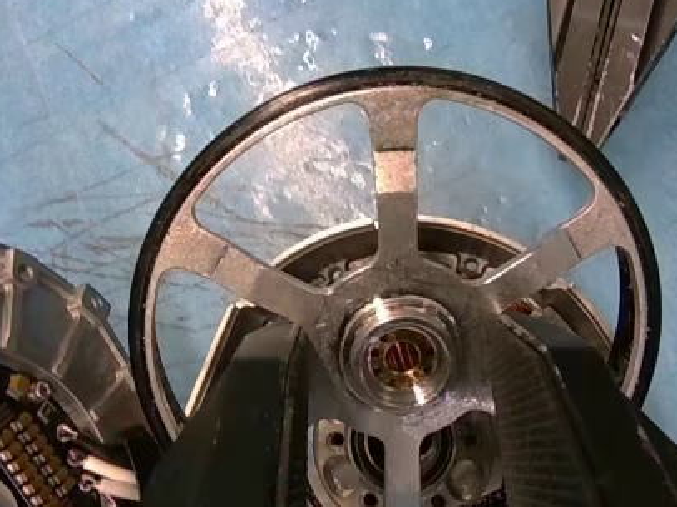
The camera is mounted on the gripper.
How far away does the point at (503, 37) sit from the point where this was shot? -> 19.6 cm.
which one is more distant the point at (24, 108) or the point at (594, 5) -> The point at (24, 108).
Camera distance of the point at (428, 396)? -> 10.8 cm.
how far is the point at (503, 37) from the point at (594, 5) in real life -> 5.0 cm.
